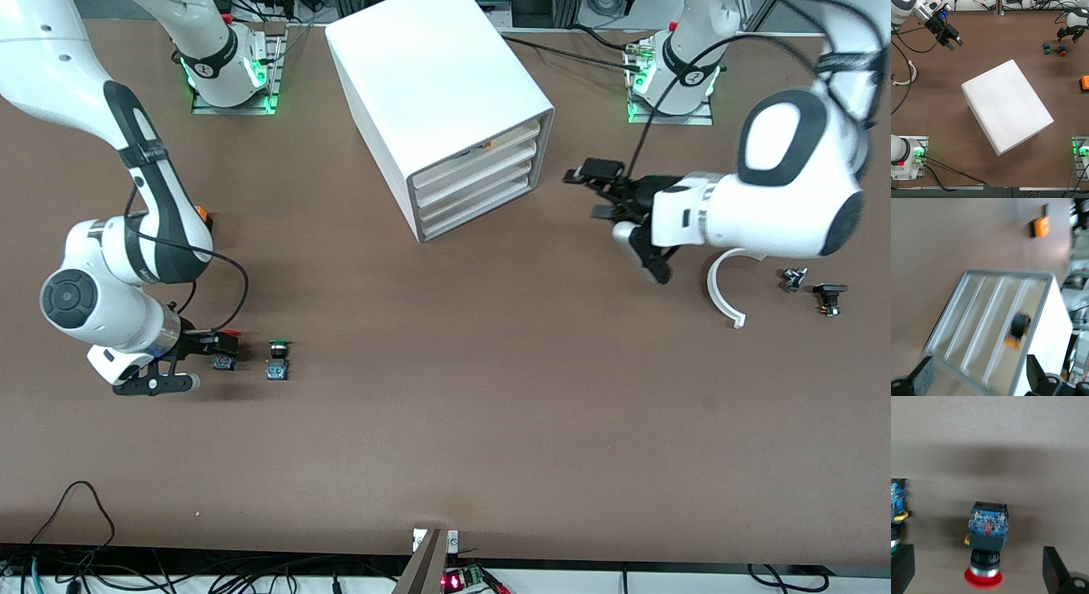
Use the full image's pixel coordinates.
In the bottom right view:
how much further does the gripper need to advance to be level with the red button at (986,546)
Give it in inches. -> 1.5
